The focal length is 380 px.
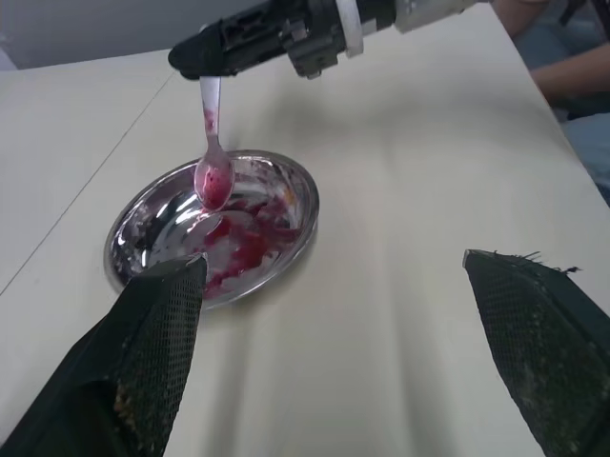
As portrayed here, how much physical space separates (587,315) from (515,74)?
0.364m

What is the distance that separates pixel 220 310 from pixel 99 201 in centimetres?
17.8

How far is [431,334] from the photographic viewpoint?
18.4 cm

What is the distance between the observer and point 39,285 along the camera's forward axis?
0.261m

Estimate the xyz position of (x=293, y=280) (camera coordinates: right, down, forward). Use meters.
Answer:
(-0.006, 0.029, 0.222)

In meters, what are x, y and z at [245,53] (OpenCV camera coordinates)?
(-0.036, -0.109, 0.230)

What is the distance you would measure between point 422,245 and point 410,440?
4.24 inches

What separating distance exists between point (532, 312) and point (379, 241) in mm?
160

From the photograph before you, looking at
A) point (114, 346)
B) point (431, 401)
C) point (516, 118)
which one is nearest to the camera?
point (114, 346)

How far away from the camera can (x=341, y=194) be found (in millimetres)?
267

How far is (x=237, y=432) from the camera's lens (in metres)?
0.169

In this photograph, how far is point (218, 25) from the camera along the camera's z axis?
229mm

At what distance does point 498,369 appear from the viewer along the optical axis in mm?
86

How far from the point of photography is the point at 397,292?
0.670 feet

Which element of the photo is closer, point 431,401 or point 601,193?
point 431,401

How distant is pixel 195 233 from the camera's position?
26.1 centimetres

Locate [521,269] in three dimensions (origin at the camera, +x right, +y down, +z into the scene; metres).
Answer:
(0.044, 0.008, 0.076)

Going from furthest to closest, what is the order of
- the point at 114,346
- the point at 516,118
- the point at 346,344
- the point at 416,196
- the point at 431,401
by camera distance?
1. the point at 516,118
2. the point at 416,196
3. the point at 346,344
4. the point at 431,401
5. the point at 114,346

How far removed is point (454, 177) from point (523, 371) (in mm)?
203

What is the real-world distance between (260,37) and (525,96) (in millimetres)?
235

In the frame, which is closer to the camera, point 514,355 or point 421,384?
point 514,355

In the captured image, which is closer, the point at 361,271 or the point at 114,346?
the point at 114,346

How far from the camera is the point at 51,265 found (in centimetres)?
27.4
